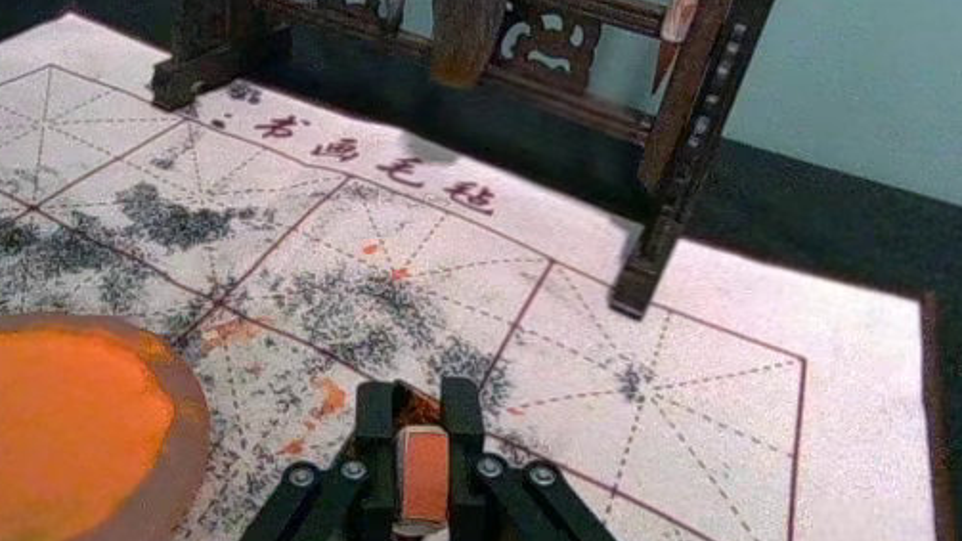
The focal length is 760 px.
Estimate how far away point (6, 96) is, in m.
0.394
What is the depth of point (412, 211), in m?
0.338
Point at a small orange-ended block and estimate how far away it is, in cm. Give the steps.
Location: (421, 475)
Edge pixels: (422, 534), (424, 425)
Size in pixels = sqrt((424 - 422)^2 + (534 - 425)^2) = 109 px
True size: about 2.1 cm
Distance = focal length * true size / size in pixels = 760 * 2.1 / 109 = 14.6 cm
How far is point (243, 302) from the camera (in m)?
0.284
